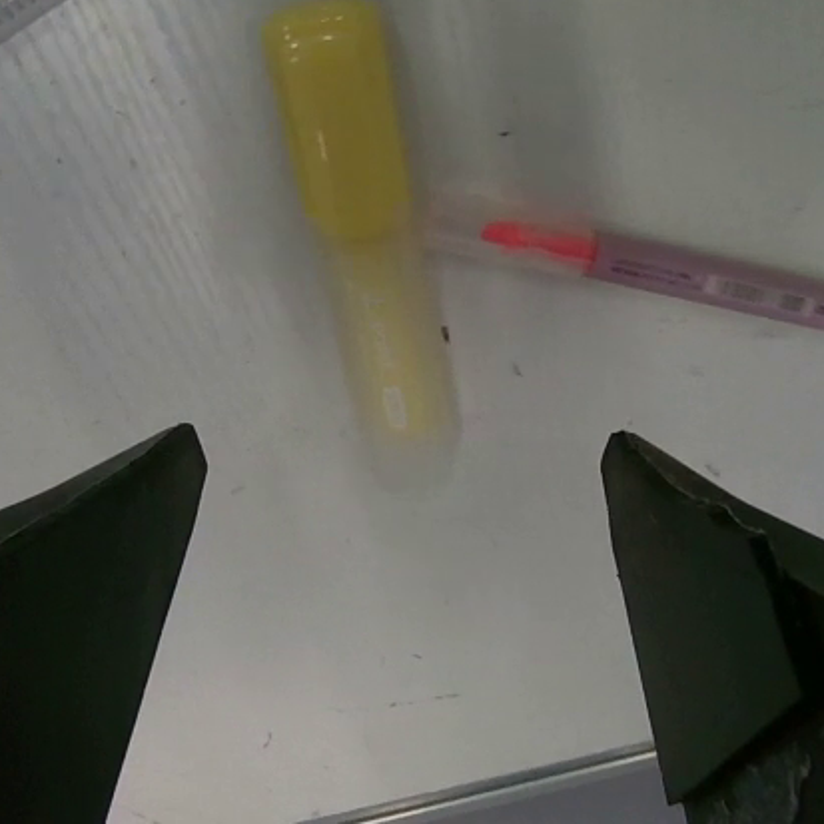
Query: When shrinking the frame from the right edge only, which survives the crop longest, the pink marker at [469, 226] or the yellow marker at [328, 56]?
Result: the yellow marker
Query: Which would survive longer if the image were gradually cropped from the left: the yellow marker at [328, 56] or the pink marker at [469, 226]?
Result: the pink marker
